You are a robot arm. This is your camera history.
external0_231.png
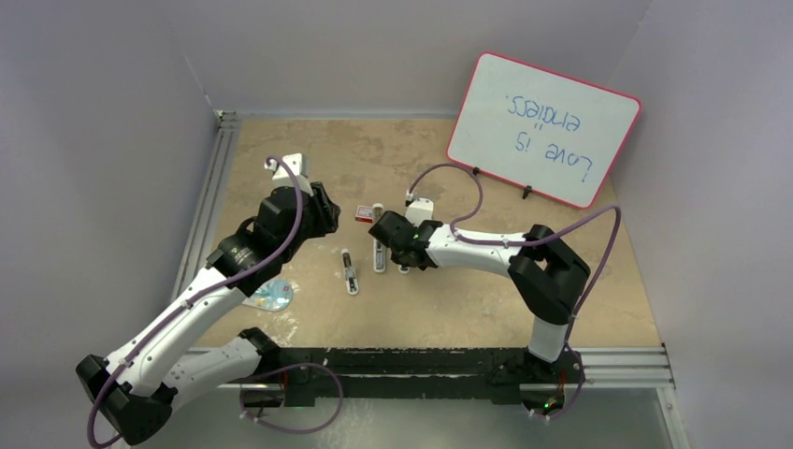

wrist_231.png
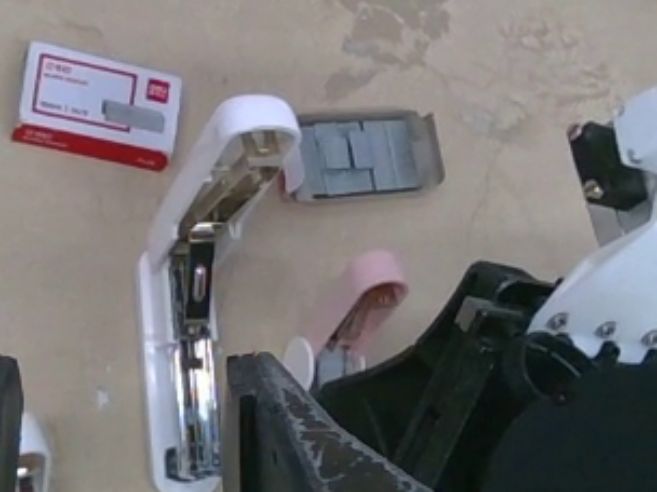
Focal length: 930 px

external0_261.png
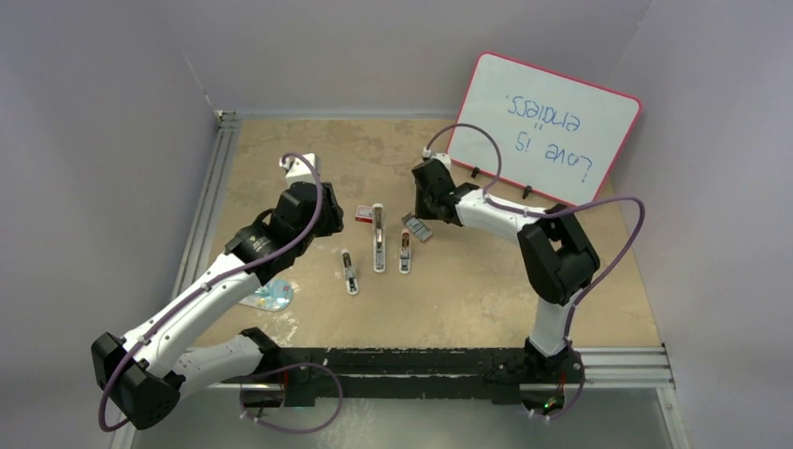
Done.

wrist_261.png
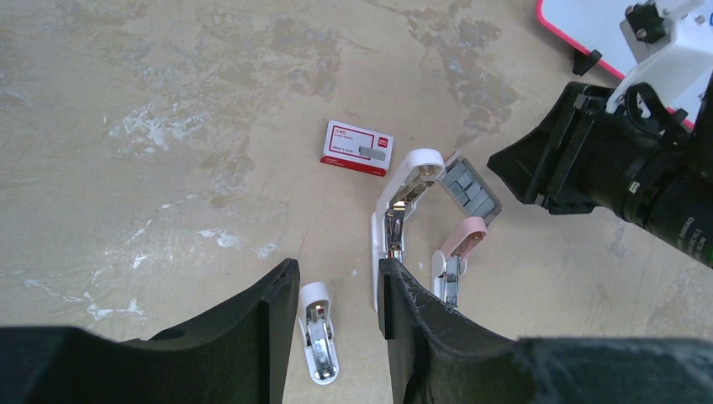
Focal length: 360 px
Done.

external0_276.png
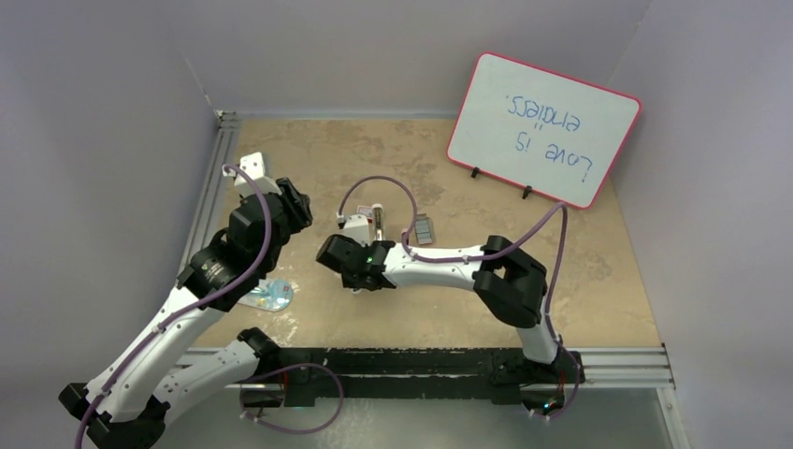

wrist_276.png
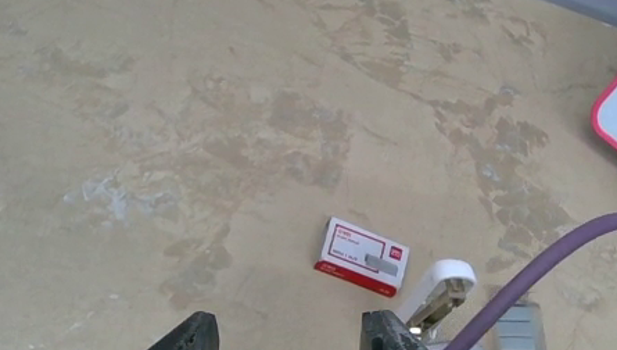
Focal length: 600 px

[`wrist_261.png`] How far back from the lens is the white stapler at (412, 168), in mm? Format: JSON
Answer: {"result_mm": 270}
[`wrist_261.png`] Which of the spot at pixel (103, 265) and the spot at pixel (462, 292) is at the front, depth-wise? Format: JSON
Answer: {"result": "spot at pixel (103, 265)"}
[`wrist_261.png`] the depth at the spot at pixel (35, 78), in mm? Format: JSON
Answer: {"result_mm": 305}
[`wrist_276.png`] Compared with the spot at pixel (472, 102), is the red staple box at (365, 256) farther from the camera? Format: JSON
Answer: {"result": false}
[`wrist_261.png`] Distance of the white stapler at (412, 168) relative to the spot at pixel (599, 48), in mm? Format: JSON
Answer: {"result_mm": 348}
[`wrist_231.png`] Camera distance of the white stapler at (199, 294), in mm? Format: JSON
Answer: {"result_mm": 367}
